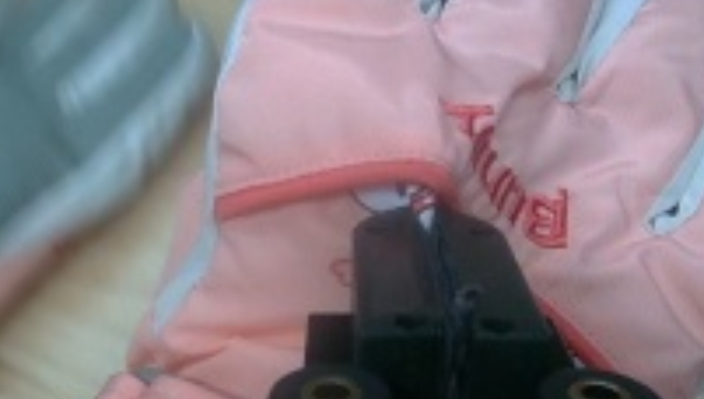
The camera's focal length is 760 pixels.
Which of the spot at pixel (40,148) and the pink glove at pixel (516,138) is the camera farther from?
The spot at pixel (40,148).

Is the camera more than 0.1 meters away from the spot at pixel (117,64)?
Yep.

